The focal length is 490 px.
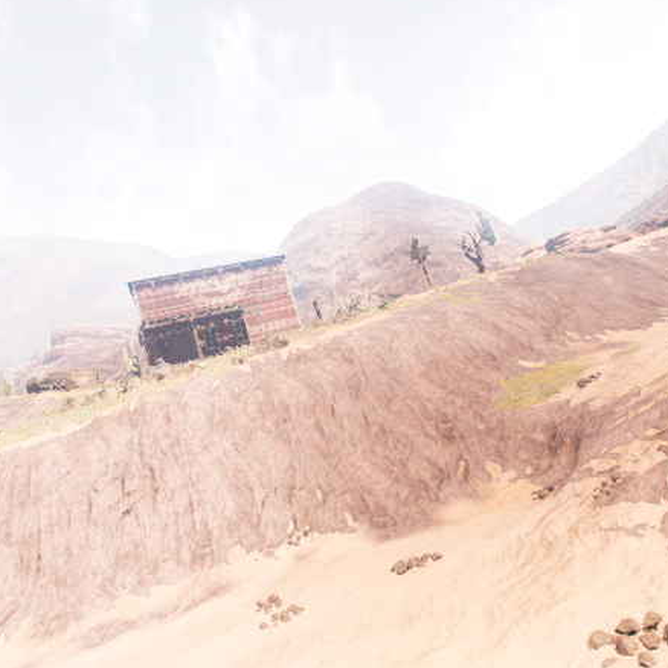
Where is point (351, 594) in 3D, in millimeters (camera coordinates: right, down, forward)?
(267, 3996, 7794)

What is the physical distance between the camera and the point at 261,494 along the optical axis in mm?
12606

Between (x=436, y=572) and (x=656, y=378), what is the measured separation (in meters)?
5.13

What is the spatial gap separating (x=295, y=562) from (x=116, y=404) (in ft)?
29.0

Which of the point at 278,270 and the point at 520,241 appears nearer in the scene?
the point at 278,270

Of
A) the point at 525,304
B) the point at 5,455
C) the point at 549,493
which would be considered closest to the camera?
the point at 549,493

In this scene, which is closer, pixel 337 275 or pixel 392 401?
pixel 392 401

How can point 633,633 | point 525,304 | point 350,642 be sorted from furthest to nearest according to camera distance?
1. point 525,304
2. point 350,642
3. point 633,633

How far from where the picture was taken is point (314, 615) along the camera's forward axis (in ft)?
24.1

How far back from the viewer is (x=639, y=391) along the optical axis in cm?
865

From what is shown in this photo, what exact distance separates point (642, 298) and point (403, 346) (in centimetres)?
909

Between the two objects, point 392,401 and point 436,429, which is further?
point 392,401

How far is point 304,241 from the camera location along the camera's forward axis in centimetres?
7510

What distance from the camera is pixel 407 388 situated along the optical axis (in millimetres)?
14738

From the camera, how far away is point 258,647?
22.4 ft

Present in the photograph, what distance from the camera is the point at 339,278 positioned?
6345 cm

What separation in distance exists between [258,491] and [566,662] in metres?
9.23

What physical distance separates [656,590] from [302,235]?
77.1 m

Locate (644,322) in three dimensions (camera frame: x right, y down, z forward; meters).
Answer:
(10.03, -0.41, 15.77)

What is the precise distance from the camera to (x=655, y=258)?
2508 cm

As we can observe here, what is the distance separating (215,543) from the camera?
11.9m

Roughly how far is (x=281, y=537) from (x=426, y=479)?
3.70 metres

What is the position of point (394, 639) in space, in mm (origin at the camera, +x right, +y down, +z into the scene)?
(684, 3468, 5778)
